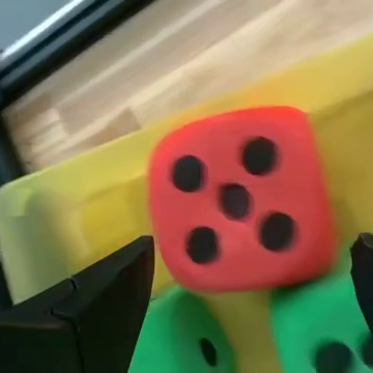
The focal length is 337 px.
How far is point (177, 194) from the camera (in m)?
0.157
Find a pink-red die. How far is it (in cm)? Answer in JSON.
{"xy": [237, 197], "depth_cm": 14.9}
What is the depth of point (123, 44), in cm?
24.9
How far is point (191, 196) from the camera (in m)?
0.155
